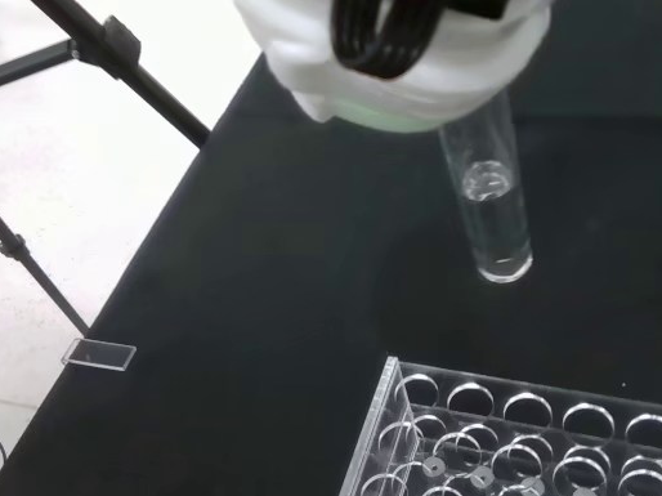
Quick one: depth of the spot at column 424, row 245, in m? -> Its depth is about 0.549 m.
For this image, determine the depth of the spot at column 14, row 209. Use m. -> Estimated at 2.033 m.
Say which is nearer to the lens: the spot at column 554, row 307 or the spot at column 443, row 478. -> The spot at column 443, row 478 is in front.
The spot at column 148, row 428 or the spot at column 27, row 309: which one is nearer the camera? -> The spot at column 148, row 428 sits closer.
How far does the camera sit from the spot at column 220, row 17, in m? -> It's about 2.411 m away.
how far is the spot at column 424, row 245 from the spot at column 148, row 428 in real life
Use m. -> Just about 0.220 m.
